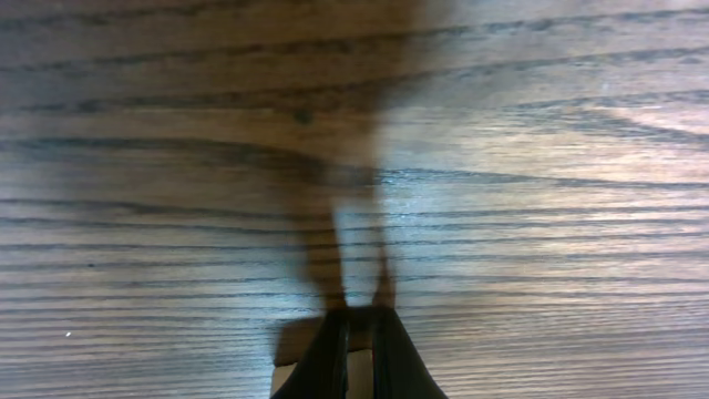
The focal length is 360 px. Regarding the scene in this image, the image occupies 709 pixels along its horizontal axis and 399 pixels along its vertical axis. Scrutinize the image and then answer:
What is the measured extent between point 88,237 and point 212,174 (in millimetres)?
32

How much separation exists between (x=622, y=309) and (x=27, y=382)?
173 millimetres

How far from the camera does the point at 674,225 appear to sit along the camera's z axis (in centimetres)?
8.5

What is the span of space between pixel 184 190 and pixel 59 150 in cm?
2.1

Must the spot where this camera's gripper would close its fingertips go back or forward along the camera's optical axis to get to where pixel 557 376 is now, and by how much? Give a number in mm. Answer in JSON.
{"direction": "forward", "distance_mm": 30}

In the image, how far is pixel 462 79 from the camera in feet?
0.197

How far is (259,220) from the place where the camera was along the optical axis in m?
0.074

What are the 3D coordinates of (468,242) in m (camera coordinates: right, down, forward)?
(0.026, 0.010, 0.083)

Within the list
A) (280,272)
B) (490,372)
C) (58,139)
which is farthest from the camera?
(490,372)

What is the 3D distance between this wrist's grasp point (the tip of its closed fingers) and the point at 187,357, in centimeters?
4.8

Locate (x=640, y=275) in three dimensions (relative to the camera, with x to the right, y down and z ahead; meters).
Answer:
(0.076, 0.020, 0.095)

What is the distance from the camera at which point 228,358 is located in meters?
0.103

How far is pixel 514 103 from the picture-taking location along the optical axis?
0.063 m

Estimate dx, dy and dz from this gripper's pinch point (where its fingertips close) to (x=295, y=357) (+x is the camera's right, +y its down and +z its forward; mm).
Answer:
(-17, 12, 10)

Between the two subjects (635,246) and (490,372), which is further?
(490,372)

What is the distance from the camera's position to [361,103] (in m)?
0.061

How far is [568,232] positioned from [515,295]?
2.3 cm

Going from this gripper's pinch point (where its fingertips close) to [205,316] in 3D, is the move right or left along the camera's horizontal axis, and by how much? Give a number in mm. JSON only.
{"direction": "left", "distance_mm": 37}

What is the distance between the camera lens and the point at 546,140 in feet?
0.223

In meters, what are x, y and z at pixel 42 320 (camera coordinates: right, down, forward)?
(-0.077, 0.030, 0.088)

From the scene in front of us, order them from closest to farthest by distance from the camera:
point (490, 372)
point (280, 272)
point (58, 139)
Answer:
point (58, 139)
point (280, 272)
point (490, 372)

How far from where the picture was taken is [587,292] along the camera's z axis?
0.097 metres

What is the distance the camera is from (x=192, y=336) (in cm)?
9.6

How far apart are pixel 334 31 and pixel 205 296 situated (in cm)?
6.8

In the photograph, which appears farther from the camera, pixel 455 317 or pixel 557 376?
pixel 557 376

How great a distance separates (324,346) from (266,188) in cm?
3.4

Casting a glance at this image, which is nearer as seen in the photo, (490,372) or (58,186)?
(58,186)
